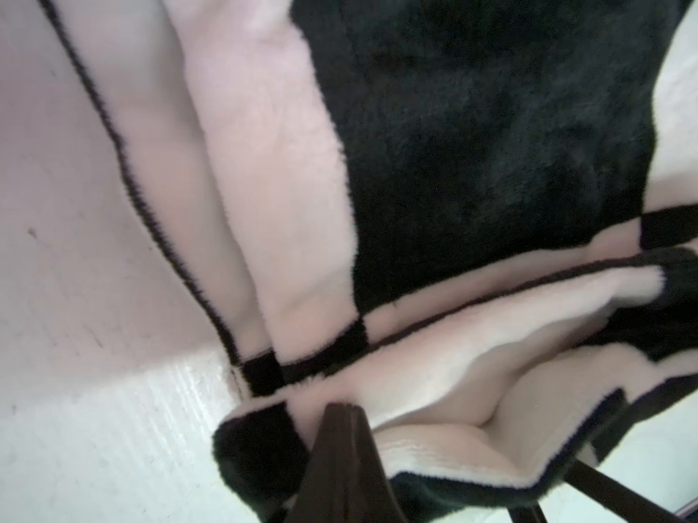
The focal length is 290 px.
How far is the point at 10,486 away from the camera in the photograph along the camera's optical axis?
10.1 cm

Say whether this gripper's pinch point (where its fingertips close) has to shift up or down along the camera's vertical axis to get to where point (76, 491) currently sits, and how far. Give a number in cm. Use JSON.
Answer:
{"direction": "down", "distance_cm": 3.2}

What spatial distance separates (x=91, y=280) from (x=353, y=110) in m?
0.098

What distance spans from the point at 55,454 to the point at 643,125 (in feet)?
0.870

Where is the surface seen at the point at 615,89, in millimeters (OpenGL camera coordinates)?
(107, 65, -120)

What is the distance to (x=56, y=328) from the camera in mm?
93

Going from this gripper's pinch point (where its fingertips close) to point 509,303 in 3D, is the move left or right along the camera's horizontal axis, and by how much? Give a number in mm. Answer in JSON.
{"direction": "right", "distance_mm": 61}

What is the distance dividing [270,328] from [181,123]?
0.219 feet

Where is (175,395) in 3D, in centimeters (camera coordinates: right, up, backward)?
(-6.6, -4.8, -11.0)

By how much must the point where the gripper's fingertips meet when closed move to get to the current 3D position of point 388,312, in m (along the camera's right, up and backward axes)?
(0.018, 0.031, -0.018)

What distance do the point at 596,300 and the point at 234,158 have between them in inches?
5.48

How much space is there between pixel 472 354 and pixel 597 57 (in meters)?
0.116

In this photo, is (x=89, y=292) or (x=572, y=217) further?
(x=572, y=217)

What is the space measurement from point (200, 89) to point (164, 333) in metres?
0.077

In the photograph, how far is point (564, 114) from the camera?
0.115 m

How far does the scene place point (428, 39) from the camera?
3.64 inches

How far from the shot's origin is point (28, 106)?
7.7 cm

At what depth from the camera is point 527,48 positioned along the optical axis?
103mm

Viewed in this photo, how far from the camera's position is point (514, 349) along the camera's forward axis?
118 millimetres

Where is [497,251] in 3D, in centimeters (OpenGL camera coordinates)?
(6.1, 0.4, -12.3)

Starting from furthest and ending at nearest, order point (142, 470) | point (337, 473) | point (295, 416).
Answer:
1. point (142, 470)
2. point (295, 416)
3. point (337, 473)

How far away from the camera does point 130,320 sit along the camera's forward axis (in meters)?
0.099

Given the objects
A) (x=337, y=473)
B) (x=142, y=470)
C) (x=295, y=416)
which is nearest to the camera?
(x=337, y=473)

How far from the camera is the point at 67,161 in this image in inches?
3.26

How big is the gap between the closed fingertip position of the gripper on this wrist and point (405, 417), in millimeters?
25

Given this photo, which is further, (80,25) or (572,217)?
(572,217)
